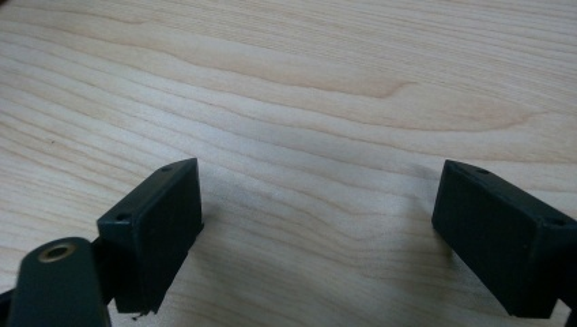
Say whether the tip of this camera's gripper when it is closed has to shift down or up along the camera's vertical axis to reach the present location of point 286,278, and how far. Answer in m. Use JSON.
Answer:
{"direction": "down", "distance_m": 0.030}

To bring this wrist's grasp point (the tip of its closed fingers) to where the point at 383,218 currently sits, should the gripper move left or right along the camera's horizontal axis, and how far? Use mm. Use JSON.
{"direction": "right", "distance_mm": 24}

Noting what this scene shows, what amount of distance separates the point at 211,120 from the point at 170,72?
34mm

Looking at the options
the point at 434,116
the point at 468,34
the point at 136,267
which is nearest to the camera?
the point at 136,267

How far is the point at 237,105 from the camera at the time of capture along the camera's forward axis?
12.5 centimetres

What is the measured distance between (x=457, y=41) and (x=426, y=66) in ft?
0.08

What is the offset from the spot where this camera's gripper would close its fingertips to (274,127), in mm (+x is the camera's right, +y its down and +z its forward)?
(-14, -21, 7)

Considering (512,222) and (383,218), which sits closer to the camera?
(512,222)

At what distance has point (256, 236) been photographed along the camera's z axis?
0.10m

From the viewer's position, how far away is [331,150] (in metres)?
0.12

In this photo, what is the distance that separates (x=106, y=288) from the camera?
60 millimetres

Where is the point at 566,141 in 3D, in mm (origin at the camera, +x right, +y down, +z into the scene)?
(110, -9, 116)

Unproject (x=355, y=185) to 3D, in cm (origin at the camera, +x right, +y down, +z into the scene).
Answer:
(2.5, 0.8, 10.8)

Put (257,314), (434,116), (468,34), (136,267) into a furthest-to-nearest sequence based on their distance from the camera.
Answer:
(468,34), (434,116), (257,314), (136,267)

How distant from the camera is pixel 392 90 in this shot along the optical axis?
0.13 m

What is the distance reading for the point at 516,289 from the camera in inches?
2.45

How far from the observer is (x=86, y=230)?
10.1 cm

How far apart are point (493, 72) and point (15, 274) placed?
0.643ft

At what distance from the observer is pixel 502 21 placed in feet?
0.49

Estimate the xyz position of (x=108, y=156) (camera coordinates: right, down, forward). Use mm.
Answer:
(-70, -3, 114)

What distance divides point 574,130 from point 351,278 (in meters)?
0.11

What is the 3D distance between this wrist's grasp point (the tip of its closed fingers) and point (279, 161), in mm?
14

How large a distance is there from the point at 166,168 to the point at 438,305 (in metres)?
0.09

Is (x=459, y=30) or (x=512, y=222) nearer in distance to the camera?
(x=512, y=222)

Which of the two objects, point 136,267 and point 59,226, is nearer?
point 136,267

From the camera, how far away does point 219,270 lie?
0.311 ft

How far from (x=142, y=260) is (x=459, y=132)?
118mm
